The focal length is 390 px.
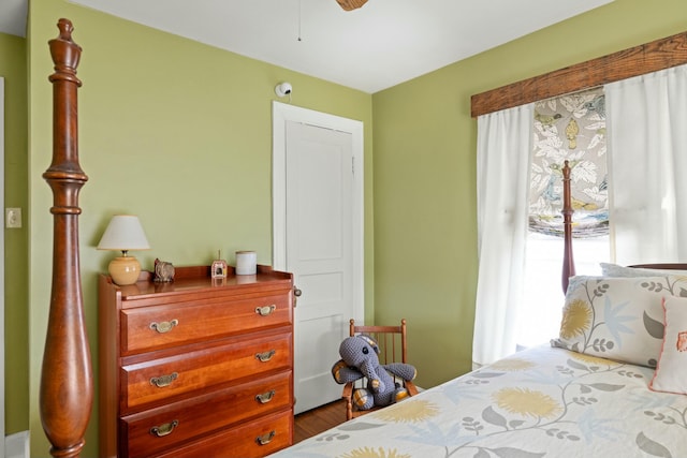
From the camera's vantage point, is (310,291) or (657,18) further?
(310,291)

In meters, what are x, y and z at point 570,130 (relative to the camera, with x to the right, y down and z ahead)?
(1.29, -0.56, 2.23)

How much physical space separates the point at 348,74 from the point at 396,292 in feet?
5.68

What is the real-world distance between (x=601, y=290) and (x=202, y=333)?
68.7 inches

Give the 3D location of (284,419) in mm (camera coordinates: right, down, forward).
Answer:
(-316, 1032, 2125)

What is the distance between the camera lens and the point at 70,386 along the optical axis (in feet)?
2.36

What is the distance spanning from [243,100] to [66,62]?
1.93 metres

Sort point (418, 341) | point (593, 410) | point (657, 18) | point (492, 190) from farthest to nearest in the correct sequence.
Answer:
point (418, 341) > point (492, 190) > point (657, 18) > point (593, 410)

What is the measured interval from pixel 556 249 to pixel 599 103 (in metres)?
0.83

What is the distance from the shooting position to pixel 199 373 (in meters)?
1.81

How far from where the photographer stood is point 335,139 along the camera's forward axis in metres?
3.10

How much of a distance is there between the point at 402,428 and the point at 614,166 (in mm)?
1808

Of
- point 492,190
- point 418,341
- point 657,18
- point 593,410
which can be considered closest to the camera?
point 593,410

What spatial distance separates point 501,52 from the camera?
2.50 metres

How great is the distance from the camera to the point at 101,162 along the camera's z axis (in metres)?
2.10

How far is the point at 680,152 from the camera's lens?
6.05 ft

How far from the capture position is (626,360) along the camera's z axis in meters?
1.46

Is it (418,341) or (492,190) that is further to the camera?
(418,341)

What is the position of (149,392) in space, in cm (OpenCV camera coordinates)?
(-83, 70, 168)

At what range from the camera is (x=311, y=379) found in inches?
115

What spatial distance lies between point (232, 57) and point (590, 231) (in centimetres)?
242

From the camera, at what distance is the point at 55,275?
74 centimetres

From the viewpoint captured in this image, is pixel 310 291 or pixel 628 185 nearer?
pixel 628 185
